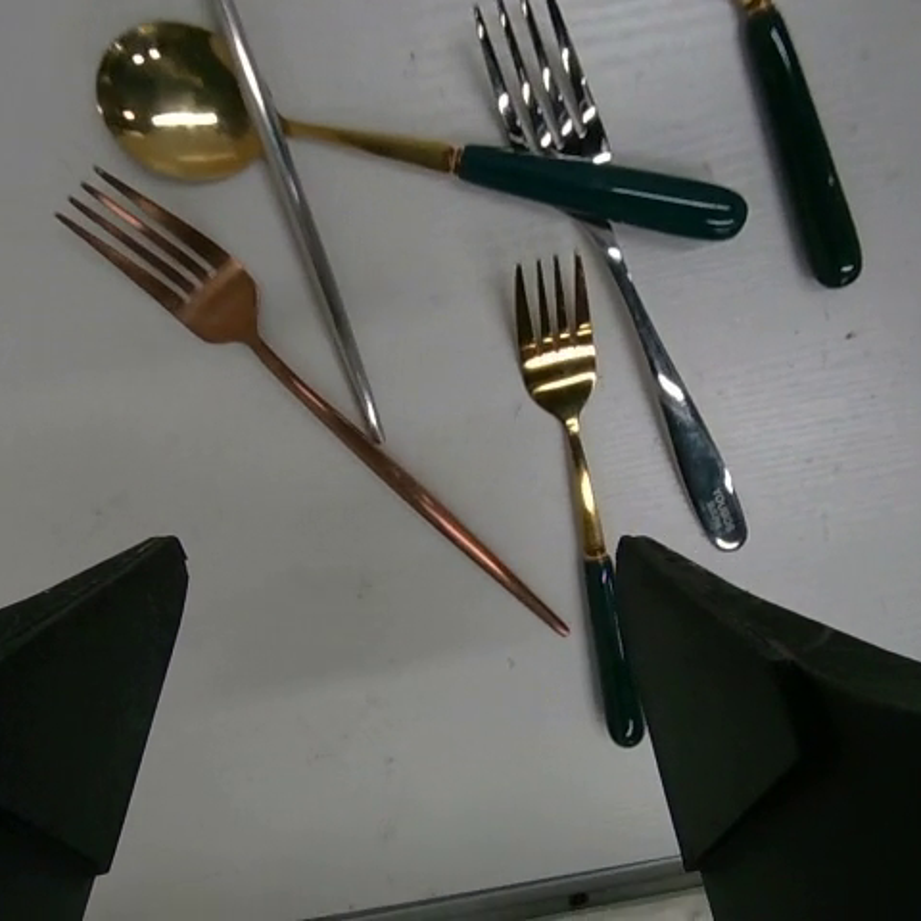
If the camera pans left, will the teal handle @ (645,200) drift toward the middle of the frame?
no
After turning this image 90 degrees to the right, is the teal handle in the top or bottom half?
bottom
